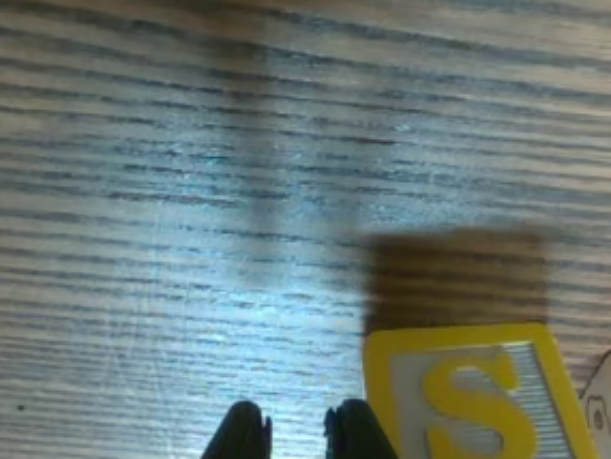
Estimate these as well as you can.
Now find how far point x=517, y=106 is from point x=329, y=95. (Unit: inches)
Somewhere around 0.9 in.
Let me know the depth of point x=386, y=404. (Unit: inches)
About 4.0 in from the camera.
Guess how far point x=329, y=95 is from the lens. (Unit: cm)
8.4 cm.
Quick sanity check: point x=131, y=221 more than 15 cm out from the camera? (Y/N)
N.
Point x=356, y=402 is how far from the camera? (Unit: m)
0.093 m from the camera.
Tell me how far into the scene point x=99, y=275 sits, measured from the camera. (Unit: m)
Its depth is about 0.105 m.
